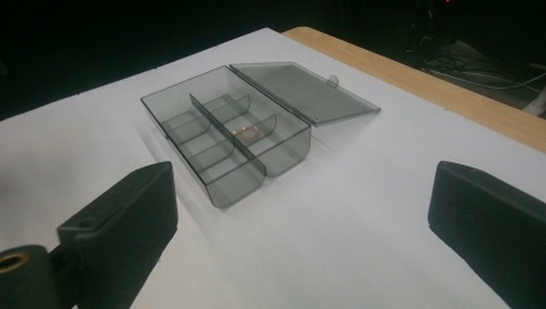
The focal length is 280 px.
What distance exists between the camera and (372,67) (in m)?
0.495

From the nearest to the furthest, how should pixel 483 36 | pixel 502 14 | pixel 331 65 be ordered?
pixel 331 65 → pixel 502 14 → pixel 483 36

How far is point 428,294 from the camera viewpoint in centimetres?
21.0

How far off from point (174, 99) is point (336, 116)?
0.219 metres

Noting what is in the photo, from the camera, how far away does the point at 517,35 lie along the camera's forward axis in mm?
1450

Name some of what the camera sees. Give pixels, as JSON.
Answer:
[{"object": "box", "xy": [225, 138]}]

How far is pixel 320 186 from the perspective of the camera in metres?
0.291

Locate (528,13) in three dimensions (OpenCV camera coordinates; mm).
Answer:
(1276, -702, 1393)

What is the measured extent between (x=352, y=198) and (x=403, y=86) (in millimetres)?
260

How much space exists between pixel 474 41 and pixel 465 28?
93 millimetres

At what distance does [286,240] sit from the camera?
0.250m

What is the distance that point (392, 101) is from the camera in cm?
38.9

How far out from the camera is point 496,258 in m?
0.071

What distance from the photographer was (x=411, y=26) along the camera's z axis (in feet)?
5.338

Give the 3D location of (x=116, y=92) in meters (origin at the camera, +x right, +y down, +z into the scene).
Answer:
(-0.254, -0.102, 0.454)

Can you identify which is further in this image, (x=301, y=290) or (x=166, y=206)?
(x=301, y=290)

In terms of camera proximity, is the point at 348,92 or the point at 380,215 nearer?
the point at 380,215

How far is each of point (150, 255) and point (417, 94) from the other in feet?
1.476
